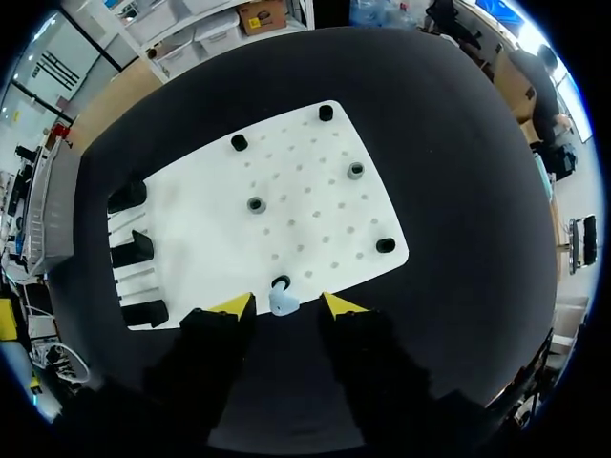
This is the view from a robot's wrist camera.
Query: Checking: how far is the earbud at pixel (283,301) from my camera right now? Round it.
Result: ~11 centimetres.
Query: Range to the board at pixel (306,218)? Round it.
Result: ~15 centimetres.
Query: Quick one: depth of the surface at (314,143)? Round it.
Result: ~16 centimetres.
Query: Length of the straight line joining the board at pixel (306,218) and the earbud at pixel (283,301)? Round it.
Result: ~6 centimetres.
